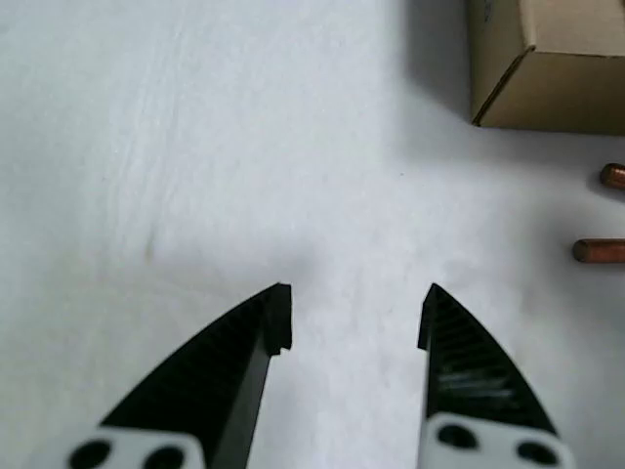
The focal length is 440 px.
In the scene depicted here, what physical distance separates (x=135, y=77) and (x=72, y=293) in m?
0.101

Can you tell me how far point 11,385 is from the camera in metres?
0.165

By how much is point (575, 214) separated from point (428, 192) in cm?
6.1

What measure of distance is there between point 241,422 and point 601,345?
14.7 cm

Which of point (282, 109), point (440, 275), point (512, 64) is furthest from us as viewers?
point (282, 109)

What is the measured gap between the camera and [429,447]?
7.3 centimetres

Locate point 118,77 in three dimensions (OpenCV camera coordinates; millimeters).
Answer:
(-89, -72, 204)

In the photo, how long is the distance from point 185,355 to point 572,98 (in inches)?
6.53

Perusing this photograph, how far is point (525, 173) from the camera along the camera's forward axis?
18.9cm

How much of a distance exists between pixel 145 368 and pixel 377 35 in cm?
17.9

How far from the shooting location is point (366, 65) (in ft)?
0.675

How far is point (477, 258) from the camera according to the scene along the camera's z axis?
17.9 cm

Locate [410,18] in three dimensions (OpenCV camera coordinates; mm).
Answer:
(47, -104, 214)

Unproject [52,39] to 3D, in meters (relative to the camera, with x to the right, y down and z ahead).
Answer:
(-0.124, -0.093, 0.211)

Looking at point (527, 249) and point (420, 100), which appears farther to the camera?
point (420, 100)

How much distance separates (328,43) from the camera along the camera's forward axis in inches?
8.25

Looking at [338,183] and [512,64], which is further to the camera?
[338,183]

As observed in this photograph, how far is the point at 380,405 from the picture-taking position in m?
0.163

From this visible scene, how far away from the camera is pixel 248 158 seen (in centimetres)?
19.2

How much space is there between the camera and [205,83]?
0.203 metres

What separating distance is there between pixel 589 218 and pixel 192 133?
0.172 m

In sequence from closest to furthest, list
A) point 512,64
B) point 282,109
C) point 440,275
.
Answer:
point 512,64, point 440,275, point 282,109
